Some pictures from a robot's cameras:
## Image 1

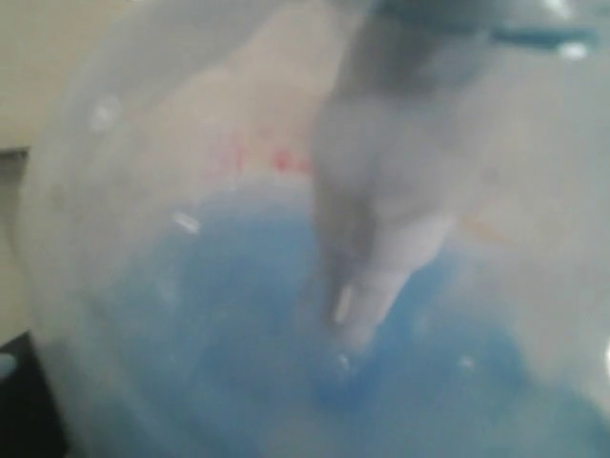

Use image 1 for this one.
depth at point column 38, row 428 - 7.1 centimetres
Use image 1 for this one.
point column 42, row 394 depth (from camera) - 7.6 centimetres
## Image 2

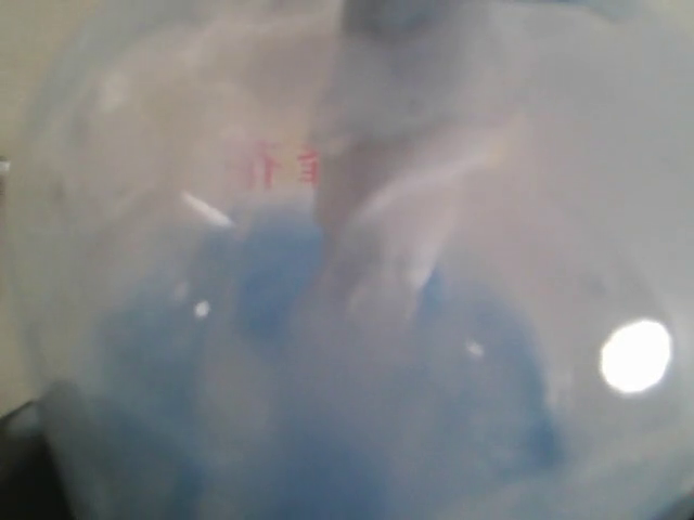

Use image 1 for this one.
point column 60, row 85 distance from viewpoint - 34.8 centimetres
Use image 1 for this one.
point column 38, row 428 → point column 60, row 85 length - 33.4 centimetres
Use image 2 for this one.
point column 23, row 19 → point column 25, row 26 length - 0.8 centimetres
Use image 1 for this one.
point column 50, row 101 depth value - 33.5 centimetres
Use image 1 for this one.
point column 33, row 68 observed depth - 34.5 centimetres
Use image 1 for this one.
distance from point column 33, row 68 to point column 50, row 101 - 3.3 centimetres
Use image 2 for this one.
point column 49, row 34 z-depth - 33.9 centimetres
